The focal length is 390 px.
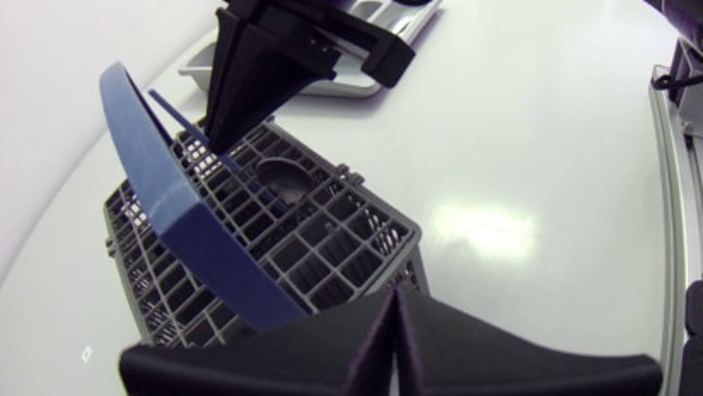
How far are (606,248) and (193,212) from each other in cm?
29.2

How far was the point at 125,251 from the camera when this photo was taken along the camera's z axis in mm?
230

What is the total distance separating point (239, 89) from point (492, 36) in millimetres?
419

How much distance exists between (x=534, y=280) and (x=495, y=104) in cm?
21.0

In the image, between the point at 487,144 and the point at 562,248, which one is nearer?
the point at 562,248

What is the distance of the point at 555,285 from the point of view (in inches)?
10.00

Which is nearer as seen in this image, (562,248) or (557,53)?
(562,248)

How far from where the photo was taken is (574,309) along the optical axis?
0.238 m

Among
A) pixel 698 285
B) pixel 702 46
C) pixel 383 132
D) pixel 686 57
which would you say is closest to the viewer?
pixel 698 285

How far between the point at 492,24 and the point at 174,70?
2.035 ft

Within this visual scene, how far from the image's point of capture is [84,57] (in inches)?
23.22

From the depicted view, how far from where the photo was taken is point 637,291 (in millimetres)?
227

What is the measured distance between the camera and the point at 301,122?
0.464 m

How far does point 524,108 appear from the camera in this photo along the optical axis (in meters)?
0.377

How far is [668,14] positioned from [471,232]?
0.268 m

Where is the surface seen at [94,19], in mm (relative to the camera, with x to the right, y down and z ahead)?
(-523, -343, 583)

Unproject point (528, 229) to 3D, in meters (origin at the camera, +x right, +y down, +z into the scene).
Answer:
(0.143, 0.026, 0.290)

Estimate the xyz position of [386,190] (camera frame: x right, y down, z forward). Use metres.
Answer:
(0.032, -0.007, 0.358)

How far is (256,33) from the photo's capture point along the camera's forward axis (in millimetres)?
178

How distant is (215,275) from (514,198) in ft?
0.892

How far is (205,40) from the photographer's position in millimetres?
789

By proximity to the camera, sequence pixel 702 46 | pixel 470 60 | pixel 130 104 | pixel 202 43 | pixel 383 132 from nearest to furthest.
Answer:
pixel 130 104
pixel 702 46
pixel 383 132
pixel 470 60
pixel 202 43

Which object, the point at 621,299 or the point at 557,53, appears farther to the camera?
the point at 557,53
